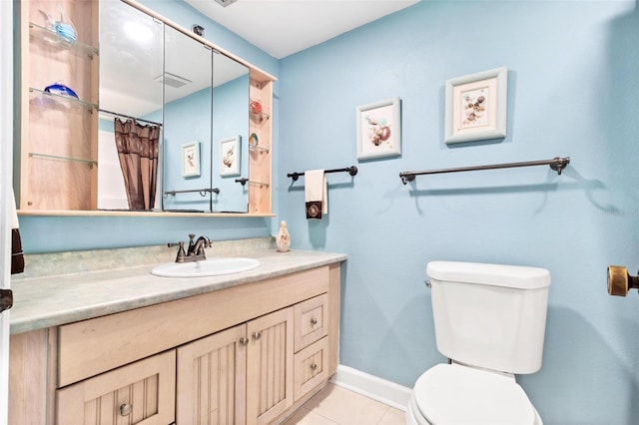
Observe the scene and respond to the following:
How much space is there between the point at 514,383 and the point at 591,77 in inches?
50.9

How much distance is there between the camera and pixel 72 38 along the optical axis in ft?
4.03

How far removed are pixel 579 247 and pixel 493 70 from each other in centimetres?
90

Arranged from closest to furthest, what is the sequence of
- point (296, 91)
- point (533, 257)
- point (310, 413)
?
point (533, 257) → point (310, 413) → point (296, 91)

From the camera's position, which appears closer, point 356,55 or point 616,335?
point 616,335

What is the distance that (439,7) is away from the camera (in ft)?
5.32

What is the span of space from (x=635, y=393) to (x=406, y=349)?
3.01ft

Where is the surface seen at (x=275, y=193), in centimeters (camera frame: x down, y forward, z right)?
(-15, 226, -34)

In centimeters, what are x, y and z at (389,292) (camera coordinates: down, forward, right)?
(47, 176, 41)

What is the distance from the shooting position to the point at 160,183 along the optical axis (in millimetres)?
1518

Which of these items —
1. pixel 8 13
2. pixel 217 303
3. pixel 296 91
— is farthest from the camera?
pixel 296 91

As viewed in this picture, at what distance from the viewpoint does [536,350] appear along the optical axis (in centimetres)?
120

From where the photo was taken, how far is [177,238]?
1.64m

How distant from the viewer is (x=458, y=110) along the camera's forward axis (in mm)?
1535

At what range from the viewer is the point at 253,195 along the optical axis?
80.7 inches

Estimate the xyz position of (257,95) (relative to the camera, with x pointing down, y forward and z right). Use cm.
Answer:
(-82, 209, -44)

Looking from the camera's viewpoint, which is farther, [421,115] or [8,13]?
[421,115]

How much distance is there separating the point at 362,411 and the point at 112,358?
134 cm

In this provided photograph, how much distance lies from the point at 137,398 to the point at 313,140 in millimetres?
1677

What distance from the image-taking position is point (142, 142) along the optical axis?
145 cm

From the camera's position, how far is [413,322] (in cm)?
167

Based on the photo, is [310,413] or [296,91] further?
[296,91]

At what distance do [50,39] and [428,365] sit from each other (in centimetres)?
231
